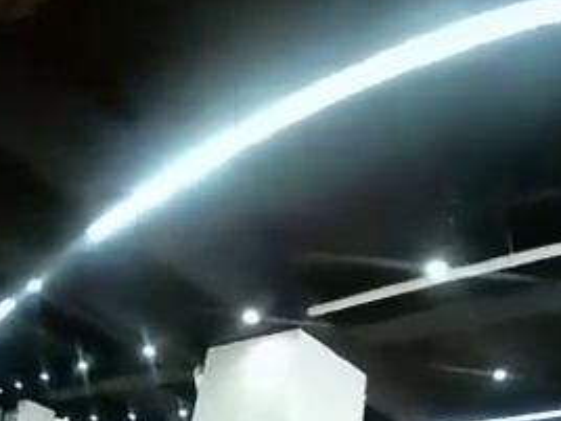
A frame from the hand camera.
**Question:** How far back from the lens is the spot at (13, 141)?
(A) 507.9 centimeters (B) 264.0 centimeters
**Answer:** B

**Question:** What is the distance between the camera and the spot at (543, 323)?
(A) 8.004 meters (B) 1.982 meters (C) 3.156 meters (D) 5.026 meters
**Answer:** C

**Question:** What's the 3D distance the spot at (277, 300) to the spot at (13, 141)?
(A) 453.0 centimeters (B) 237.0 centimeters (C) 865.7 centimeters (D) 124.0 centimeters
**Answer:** B

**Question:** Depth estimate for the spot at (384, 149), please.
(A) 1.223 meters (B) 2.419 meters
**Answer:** B

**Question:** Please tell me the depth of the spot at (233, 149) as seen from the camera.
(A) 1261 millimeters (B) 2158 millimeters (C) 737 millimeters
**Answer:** B

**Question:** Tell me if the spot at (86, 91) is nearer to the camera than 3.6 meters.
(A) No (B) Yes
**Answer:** B

